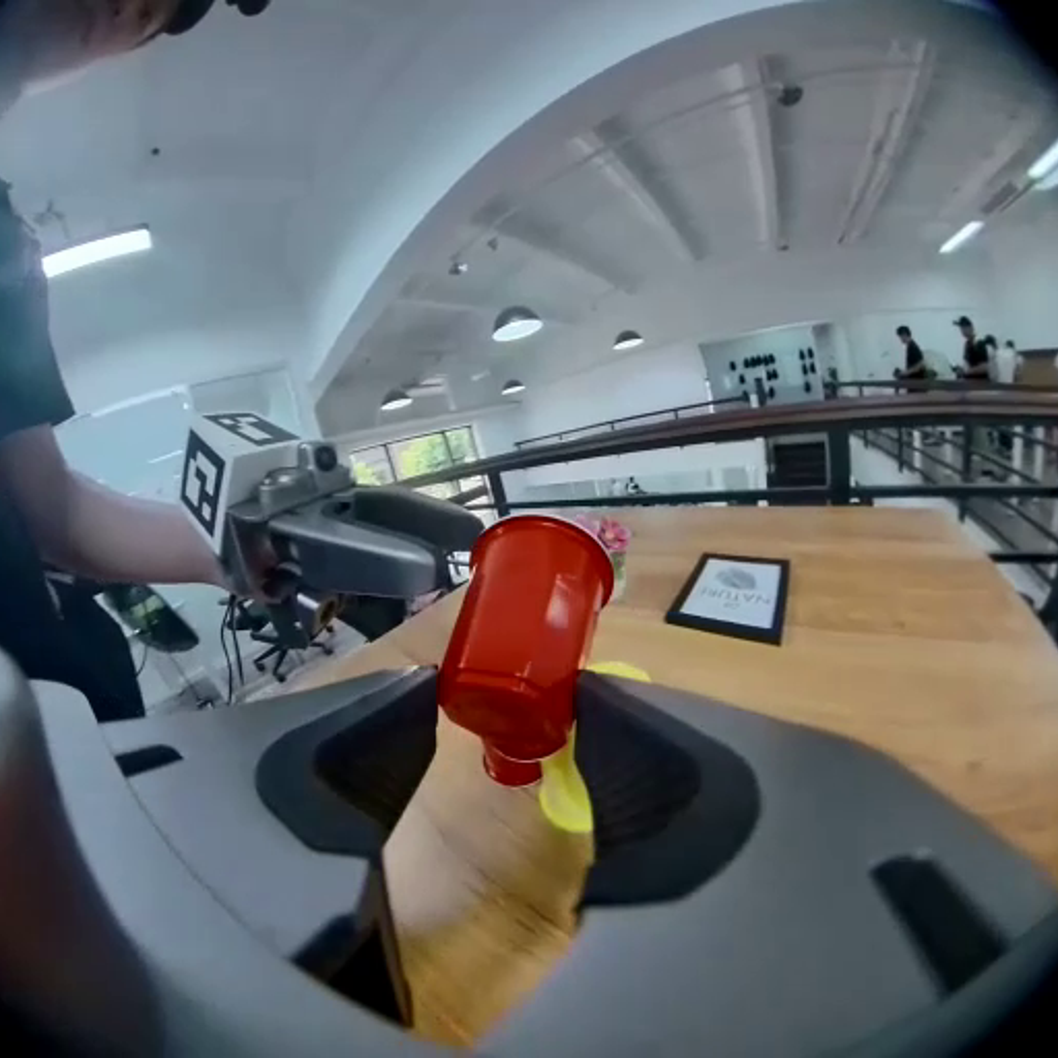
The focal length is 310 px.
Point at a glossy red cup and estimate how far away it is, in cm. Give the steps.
Location: (525, 633)
Edges: (452, 628), (581, 666)
Size in the image = √((581 − 452)² + (666 − 628)²) = 134 px
Physical size ≈ 4.5 cm
Distance = focal length × physical size ÷ size in the image = 310 × 4.5 ÷ 134 = 10.4 cm
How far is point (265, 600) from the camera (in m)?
0.165
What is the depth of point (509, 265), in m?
3.245
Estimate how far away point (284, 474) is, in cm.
17.0
